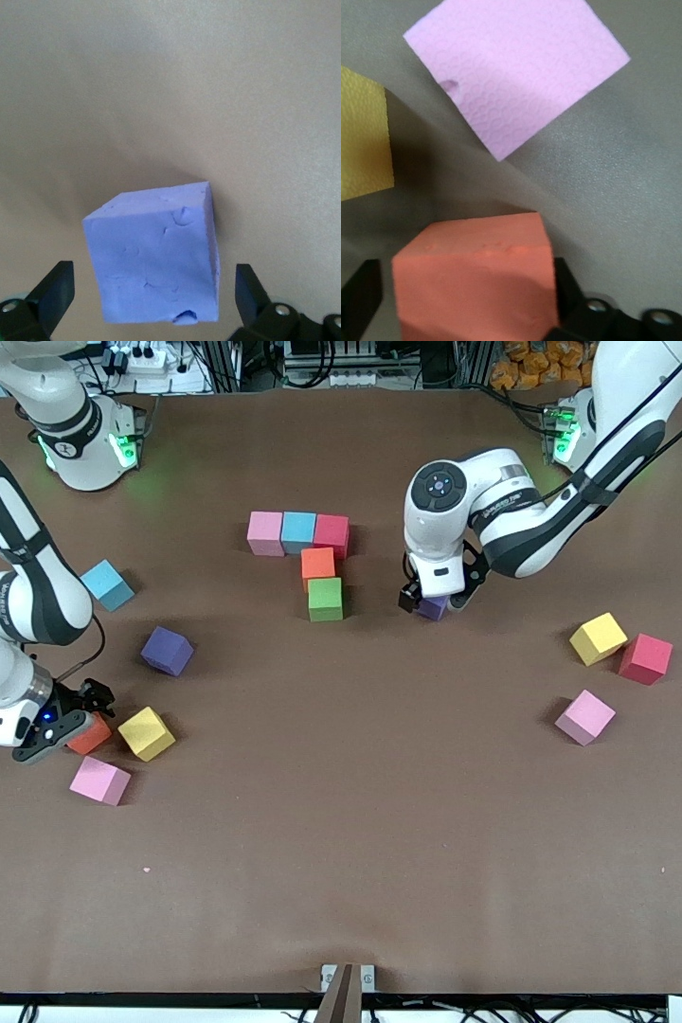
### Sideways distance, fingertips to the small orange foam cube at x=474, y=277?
Right 0.6 centimeters.

